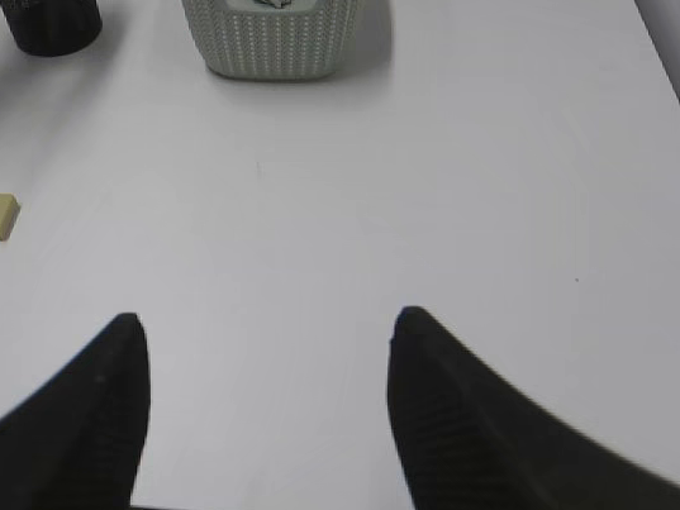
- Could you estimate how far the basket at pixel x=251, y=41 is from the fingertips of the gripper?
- Around 38.9 centimeters.
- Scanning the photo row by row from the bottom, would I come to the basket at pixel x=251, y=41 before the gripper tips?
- No.
